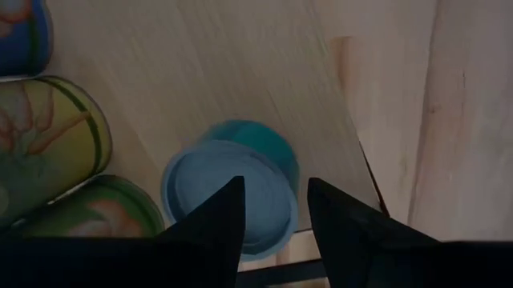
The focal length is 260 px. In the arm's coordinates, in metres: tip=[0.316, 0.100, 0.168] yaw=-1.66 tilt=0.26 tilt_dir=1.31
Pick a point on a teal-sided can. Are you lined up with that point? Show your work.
Teal-sided can: at (268, 192)
Spot straight below the gripper: (284, 186)
Offset right in the picture ≈ -0.008 m
Offset up in the picture ≈ -0.007 m
Picture right, in the arm's axes = (cos(yaw), sin(yaw)) = (cos(-1.66), sin(-1.66)) = (-0.089, -0.996)
Picture up, in the arm's axes = (-sin(yaw), cos(yaw)) = (0.996, -0.089)
Move = offset right × picture right + offset up × picture up = -0.008 × (-0.089, -0.996) + (-0.007) × (0.996, -0.089) = (-0.006, 0.009) m
Goal = tip + move = (0.316, 0.100) + (-0.006, 0.009) = (0.310, 0.109) m
Length of the move = √((-0.006)² + 0.009²) = 0.011 m
Lined up (within 0.02 m)? 0.011 < 0.02, so yes
